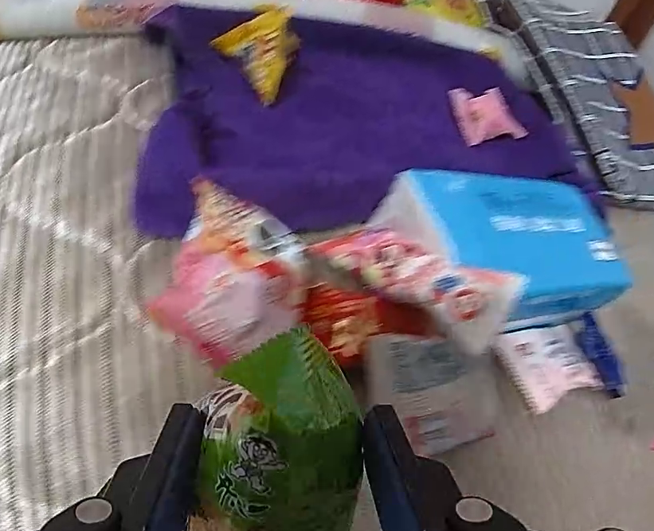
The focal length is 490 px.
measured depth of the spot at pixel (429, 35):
44.1 cm.
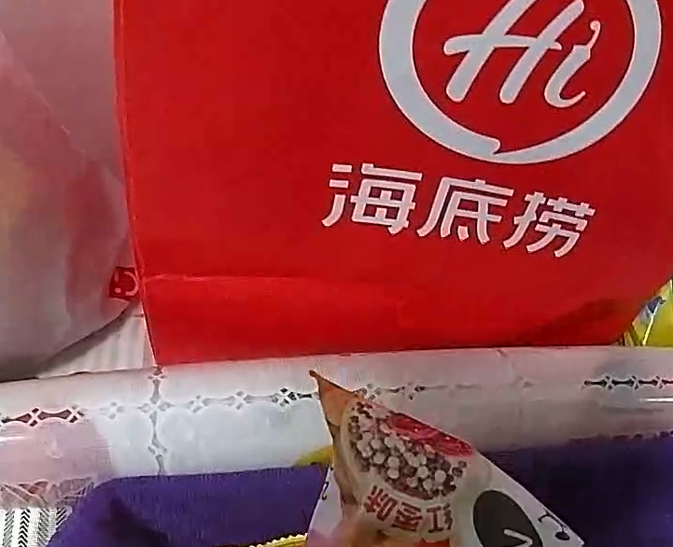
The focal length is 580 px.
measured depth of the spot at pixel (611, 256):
21.2 cm.
